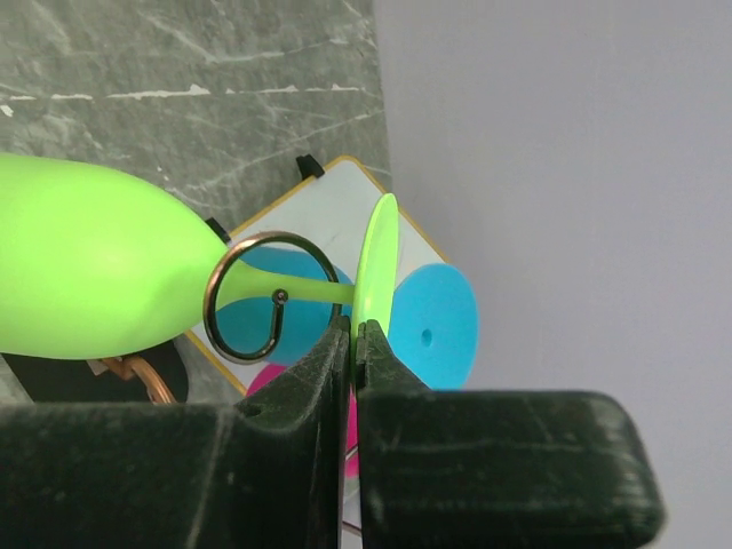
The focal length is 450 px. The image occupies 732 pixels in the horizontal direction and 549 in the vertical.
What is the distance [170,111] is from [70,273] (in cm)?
35.4

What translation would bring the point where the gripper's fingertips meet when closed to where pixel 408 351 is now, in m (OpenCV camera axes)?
(0.019, 0.022, 0.066)

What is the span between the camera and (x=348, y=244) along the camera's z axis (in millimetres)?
536

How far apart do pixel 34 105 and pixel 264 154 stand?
0.220 m

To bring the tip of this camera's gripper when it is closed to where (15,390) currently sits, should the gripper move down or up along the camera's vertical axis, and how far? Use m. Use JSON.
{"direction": "down", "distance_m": 0.084}

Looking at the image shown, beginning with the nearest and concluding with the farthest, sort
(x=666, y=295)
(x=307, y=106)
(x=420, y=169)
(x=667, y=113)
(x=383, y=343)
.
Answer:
(x=383, y=343), (x=667, y=113), (x=666, y=295), (x=307, y=106), (x=420, y=169)

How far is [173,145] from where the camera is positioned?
44.8 cm

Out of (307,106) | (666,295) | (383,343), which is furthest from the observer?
(307,106)

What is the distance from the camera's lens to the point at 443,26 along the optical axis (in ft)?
1.840

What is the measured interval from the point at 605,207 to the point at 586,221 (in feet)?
0.085

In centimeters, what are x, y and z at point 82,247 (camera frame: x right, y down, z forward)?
(-9.5, -0.8, 14.5)

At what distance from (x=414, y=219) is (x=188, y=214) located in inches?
20.87

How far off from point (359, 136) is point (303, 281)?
0.504m

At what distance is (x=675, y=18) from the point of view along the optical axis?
40.6 cm

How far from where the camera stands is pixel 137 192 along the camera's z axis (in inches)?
6.40

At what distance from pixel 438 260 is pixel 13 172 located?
479 millimetres

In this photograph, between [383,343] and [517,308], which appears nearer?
[383,343]

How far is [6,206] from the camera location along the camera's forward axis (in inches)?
5.57

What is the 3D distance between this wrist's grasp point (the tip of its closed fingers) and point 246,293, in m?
0.048

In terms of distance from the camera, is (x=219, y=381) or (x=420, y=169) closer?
(x=219, y=381)

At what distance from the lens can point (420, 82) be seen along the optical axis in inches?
23.95

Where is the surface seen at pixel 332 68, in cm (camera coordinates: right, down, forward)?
(-5.5, -26.4, 58.1)

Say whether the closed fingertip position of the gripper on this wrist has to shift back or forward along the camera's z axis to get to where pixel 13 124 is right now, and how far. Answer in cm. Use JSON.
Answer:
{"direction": "forward", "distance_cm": 20.6}

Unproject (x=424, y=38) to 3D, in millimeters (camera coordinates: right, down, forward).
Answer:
(66, -304, 583)

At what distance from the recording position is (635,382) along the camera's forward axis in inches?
20.55

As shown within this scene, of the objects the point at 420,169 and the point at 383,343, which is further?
the point at 420,169

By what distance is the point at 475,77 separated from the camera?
552mm
